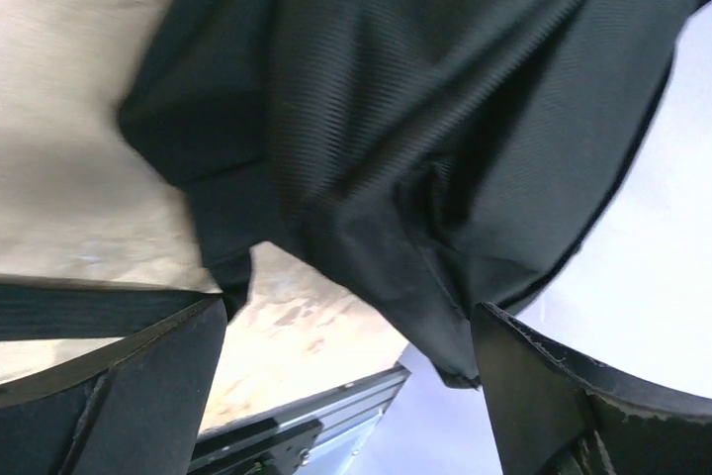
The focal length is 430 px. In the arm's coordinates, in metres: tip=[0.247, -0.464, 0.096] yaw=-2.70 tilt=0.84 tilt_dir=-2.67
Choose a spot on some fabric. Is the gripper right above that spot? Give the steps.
Fabric: pixel (399, 136)
Spot straight below the gripper: (243, 227)
Error right in the picture ≈ 0.016 m
Error up in the picture ≈ 0.066 m
Picture right, in the arm's axes = (cos(yaw), sin(yaw)) = (cos(-2.70), sin(-2.70)) = (-0.904, -0.427)
Picture up, in the arm's axes = (-sin(yaw), cos(yaw)) = (0.427, -0.904)
Move = error right × picture right + error up × picture up = 0.016 × (-0.904, -0.427) + 0.066 × (0.427, -0.904) = (0.014, -0.066) m
New position = tip + move = (0.247, -0.464) + (0.014, -0.066) = (0.261, -0.530) m
Distance to move = √(0.014² + (-0.066)²) = 0.067 m
Lined up (within 0.02 m)? 0.067 ≥ 0.02, so no
